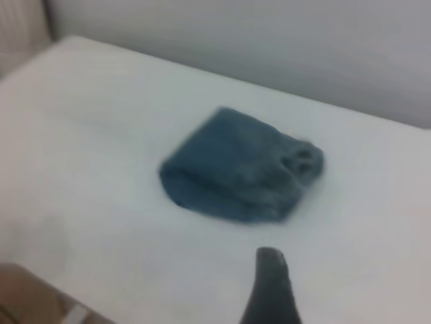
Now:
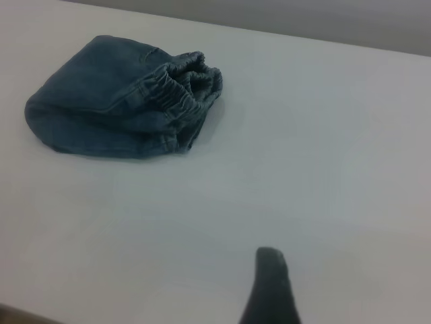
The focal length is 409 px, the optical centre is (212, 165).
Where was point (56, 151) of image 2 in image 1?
[179, 206]
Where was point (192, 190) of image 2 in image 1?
[289, 259]
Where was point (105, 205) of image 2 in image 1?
[215, 261]
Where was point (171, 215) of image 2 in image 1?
hidden
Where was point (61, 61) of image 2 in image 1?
[188, 125]
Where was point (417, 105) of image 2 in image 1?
out of view
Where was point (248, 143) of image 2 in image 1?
[343, 222]
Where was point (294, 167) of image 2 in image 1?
[385, 251]
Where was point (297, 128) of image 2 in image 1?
[392, 213]
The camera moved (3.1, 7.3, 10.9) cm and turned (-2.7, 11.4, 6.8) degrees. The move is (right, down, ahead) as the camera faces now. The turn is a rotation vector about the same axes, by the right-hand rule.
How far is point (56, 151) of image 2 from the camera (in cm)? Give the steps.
In image 1: (179, 206)
Lens distortion: small
With the camera's turn undone = (179, 206) rotated by (2.7, -11.4, -6.8) degrees = (99, 196)
Disparity in y = 196 - 151 = 45 px
Pixels from centre = 196 - 165 = 31 px
Depth = (focal length * move down - pixels from centre * move ahead) / disparity = (409 * 7.3 - 31 * 10.9) / 45 = (2985.7 - 337.9) / 45 = 2647.8 / 45 = 58.8 cm
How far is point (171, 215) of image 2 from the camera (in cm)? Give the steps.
In image 1: hidden, so can't triangulate
Depth ~ 51.8 cm
